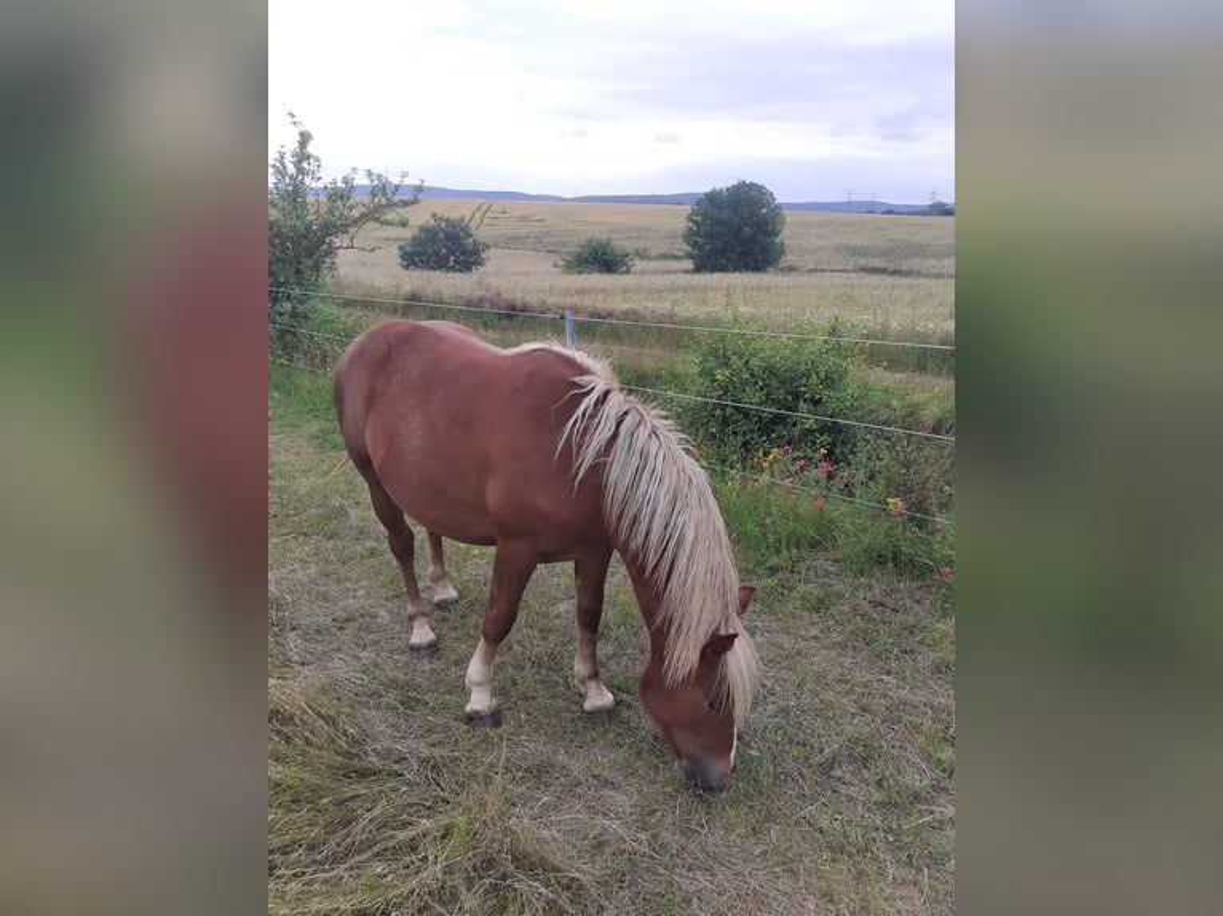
Query: How much distance separates the camera from the chestnut horse at [553, 506]?
(A) 519 centimetres
(B) 245 centimetres
Result: (B)
